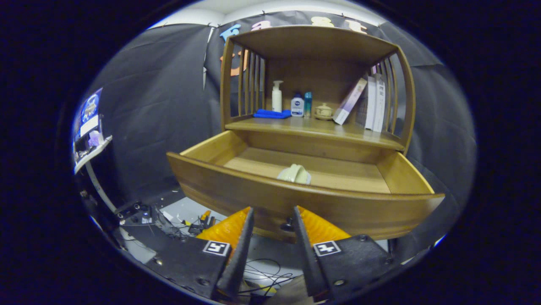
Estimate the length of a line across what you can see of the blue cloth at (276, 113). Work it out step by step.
Actual size ≈ 16.2 cm
Endpoints: (254, 113), (291, 114)
Apparent size = √((291 − 254)² + (114 − 113)²) = 37 px
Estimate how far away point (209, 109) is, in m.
1.046
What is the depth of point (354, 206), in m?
0.108
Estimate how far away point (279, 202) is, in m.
0.140
